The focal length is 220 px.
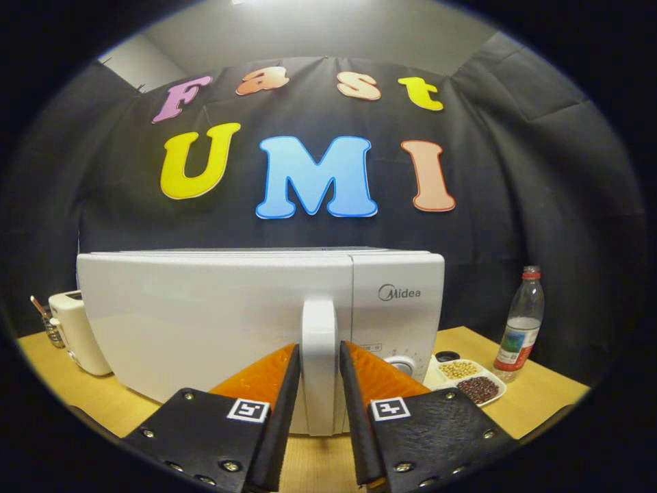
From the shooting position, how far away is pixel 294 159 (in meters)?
0.62

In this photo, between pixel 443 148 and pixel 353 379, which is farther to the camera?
pixel 443 148

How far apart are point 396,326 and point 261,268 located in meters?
0.10

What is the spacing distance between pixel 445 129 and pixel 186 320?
100.1 cm

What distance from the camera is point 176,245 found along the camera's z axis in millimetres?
570

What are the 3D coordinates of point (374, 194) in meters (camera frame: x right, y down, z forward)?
(0.133, -0.175, 0.629)

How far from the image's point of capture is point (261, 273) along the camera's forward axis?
0.447 feet

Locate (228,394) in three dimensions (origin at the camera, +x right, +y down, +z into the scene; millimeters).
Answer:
(-43, 72, 68)

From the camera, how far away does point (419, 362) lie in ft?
0.48

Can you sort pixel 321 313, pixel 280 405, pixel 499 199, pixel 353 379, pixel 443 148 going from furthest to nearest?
pixel 443 148
pixel 499 199
pixel 321 313
pixel 353 379
pixel 280 405

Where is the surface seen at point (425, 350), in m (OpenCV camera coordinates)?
(0.076, 0.091, 0.145)

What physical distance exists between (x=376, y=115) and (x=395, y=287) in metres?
0.79

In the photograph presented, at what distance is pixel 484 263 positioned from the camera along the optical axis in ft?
2.01

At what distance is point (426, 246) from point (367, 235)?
18.9 centimetres

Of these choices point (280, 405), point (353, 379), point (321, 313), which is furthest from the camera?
point (321, 313)

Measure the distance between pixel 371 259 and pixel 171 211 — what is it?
69.2 cm

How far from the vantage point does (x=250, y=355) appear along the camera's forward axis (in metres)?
0.13

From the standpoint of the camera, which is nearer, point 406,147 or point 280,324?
point 280,324

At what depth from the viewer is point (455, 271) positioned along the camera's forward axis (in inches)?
24.44

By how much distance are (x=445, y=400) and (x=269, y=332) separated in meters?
0.12

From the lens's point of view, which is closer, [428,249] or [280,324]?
[280,324]

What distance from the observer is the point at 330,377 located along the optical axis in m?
0.11

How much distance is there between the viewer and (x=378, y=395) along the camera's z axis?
7.3 cm
